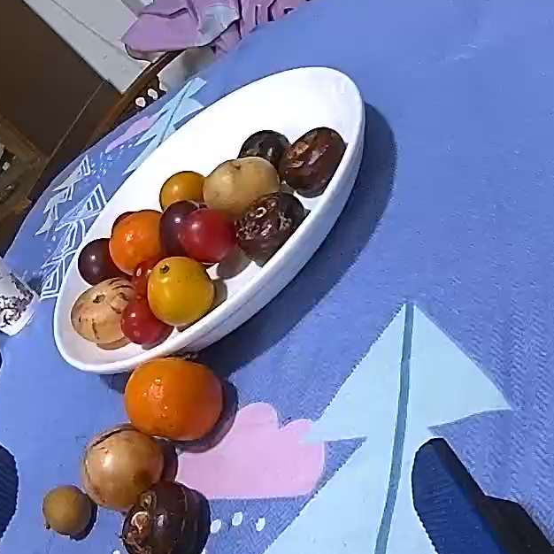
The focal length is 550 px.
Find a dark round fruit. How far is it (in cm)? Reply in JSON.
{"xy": [265, 144], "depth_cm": 33.9}
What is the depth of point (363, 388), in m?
0.218
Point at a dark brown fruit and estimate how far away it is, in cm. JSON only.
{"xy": [274, 217], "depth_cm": 27.9}
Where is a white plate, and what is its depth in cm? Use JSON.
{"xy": [299, 101], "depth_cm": 36.6}
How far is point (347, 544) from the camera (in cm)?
17.9
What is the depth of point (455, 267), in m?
0.222
